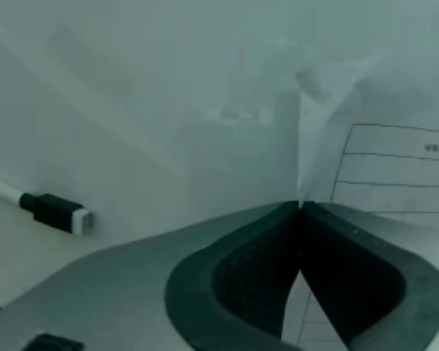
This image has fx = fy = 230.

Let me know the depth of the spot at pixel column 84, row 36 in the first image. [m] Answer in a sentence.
That's 0.121 m.
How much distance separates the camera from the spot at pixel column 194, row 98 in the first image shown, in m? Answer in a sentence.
Its depth is about 0.125 m.
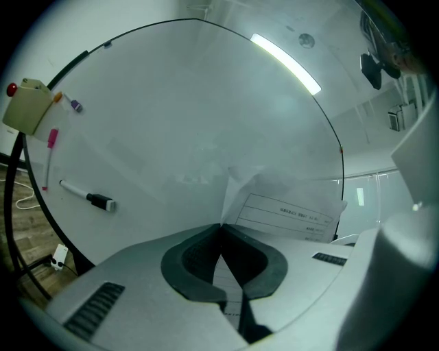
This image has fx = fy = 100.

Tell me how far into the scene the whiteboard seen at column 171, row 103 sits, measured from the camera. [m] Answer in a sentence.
I'd estimate 0.129 m.
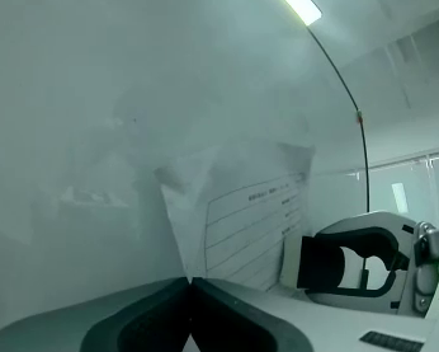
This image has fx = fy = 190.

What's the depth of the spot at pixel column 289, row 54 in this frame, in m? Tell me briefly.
Roughly 0.319 m.
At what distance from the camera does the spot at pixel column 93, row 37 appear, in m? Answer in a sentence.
It's roughly 0.106 m from the lens.
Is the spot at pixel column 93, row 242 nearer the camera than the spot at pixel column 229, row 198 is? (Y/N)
Y.
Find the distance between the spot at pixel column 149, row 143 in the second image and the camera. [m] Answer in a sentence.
It's roughly 0.116 m from the lens.
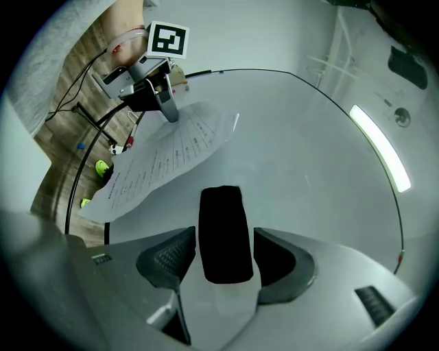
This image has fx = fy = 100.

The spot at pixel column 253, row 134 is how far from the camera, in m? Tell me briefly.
0.195 m, roughly.
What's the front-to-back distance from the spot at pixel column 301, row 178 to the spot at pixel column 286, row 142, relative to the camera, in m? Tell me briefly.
0.035 m, approximately.
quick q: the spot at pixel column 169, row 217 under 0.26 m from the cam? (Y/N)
Y.
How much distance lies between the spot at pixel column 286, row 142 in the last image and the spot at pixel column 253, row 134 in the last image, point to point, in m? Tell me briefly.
Straight line: 0.070 m.
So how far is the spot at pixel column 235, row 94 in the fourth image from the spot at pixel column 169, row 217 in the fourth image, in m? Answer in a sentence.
I'd say 0.387 m.
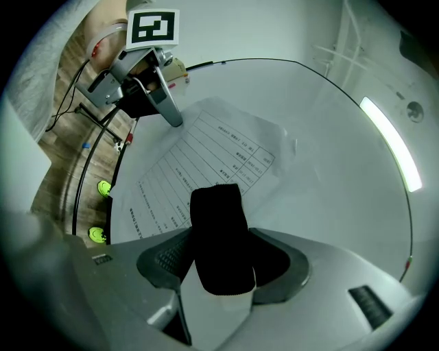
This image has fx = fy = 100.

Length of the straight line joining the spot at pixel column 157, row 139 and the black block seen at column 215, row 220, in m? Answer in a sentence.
They're about 0.211 m apart.
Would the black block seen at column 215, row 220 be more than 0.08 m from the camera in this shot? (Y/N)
Y.
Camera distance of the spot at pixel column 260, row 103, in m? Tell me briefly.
0.194 m or so.
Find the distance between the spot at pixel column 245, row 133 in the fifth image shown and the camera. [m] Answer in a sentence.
It's roughly 0.162 m from the lens.
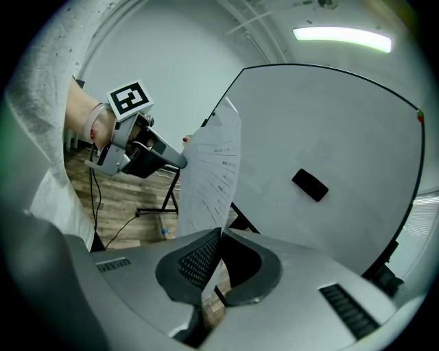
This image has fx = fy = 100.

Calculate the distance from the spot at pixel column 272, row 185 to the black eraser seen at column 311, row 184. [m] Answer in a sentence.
It comes to 0.136 m.
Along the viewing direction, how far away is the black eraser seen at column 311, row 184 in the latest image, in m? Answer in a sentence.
It's about 0.273 m away.
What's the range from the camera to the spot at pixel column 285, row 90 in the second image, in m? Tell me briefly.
Estimated at 0.234 m.
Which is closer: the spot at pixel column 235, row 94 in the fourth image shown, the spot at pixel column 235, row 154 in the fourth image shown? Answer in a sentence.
The closer one is the spot at pixel column 235, row 154 in the fourth image shown.
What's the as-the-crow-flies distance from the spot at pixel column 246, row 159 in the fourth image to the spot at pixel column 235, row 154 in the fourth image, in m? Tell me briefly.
approx 0.021 m
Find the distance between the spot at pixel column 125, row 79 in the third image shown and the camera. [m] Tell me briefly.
Looks like 0.117 m.
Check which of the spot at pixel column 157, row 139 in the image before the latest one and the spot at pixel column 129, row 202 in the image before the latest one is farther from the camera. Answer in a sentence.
The spot at pixel column 157, row 139 in the image before the latest one is further.
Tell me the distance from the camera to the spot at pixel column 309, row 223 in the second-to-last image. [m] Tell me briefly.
0.098 m from the camera.
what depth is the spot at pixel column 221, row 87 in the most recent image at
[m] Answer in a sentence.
The spot at pixel column 221, row 87 in the most recent image sits about 1.638 m away.
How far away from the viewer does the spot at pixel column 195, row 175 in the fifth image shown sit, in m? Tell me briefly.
Depth: 0.145 m.
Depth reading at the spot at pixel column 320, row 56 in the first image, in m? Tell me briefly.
Approximately 0.116 m.
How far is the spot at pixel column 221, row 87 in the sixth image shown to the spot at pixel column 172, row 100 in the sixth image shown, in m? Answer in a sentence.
It comes to 0.948 m.
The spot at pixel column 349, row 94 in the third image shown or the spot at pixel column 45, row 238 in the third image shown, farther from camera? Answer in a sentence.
The spot at pixel column 349, row 94 in the third image shown sits farther back.
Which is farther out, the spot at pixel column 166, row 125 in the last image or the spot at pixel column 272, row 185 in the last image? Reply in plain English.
The spot at pixel column 166, row 125 in the last image, by depth.
